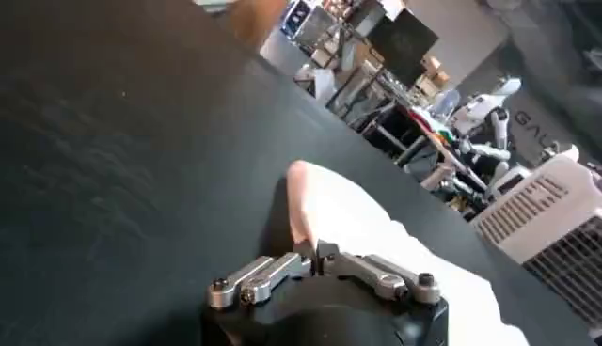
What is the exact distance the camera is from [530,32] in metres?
5.793

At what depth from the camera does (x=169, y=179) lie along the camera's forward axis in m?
0.218

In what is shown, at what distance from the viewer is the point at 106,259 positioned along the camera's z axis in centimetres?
15.4

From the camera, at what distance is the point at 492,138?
2.711 metres

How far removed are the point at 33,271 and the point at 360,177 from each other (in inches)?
15.25

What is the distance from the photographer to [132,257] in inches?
6.41

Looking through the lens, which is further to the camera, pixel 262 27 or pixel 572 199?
pixel 572 199

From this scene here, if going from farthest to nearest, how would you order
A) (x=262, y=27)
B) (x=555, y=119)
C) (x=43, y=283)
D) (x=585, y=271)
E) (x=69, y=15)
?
(x=555, y=119) → (x=585, y=271) → (x=262, y=27) → (x=69, y=15) → (x=43, y=283)

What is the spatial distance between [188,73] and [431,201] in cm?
49.8

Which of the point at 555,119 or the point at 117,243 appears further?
the point at 555,119

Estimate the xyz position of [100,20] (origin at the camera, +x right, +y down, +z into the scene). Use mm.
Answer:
(-198, -152, 307)

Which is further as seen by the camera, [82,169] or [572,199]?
[572,199]

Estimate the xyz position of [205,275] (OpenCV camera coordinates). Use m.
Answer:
(-0.055, 0.060, 0.183)

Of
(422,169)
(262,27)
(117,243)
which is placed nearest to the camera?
(117,243)

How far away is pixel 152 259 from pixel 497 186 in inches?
95.11

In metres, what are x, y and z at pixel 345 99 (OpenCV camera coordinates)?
(0.546, -0.867, 3.628)

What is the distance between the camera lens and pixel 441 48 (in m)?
6.218

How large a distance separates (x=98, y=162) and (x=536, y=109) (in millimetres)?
7719

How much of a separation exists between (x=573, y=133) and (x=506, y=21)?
8.316 ft

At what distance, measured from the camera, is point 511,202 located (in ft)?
5.113

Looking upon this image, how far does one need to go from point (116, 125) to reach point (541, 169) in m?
1.861

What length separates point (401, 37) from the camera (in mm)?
2200

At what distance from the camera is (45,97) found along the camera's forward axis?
19.6 cm
